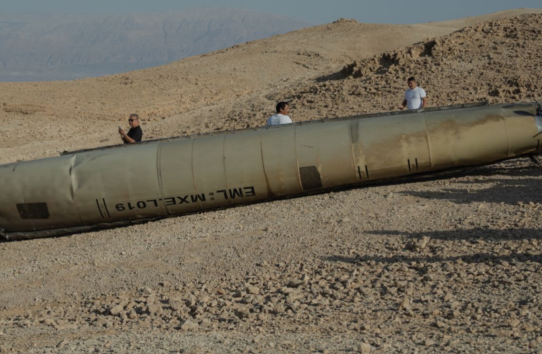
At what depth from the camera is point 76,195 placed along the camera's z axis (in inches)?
436

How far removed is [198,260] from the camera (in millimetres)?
9130

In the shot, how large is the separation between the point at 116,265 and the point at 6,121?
18188 millimetres

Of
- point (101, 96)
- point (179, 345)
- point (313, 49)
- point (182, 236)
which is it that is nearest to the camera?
point (179, 345)

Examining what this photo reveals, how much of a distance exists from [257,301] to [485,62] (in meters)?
14.8

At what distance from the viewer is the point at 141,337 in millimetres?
6144

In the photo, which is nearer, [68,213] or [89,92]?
[68,213]

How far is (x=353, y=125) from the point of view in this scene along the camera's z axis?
11.5 meters

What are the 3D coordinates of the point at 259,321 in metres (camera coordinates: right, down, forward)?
(-0.11, 1.37, 6.73)

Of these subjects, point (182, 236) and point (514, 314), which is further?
point (182, 236)

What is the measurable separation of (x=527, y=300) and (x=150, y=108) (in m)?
23.3

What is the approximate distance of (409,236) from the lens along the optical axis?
29.0 ft

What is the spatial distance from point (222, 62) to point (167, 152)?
998 inches

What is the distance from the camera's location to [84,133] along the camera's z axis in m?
23.6

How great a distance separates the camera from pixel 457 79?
63.8 feet

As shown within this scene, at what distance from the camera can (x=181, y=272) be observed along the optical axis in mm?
8738

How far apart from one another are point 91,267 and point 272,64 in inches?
1037

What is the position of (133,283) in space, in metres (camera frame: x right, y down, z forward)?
(-1.70, 1.32, 8.58)

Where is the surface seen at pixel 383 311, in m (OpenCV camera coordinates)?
(1.03, 1.24, 6.71)

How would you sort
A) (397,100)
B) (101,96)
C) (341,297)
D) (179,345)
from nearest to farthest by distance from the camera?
(179,345) < (341,297) < (397,100) < (101,96)

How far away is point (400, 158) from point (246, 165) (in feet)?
7.83

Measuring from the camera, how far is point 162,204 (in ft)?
36.6

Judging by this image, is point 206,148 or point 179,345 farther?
point 206,148
